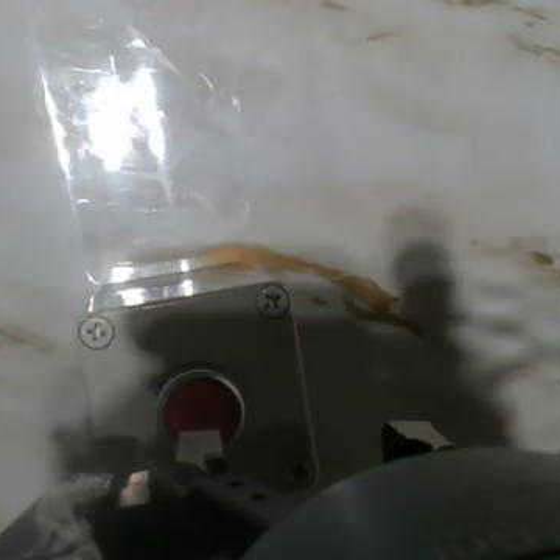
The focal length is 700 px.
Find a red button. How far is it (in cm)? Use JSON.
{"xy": [203, 405], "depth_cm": 22.9}
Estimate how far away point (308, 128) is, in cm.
31.2
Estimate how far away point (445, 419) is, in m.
0.331
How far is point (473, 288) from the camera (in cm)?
32.4
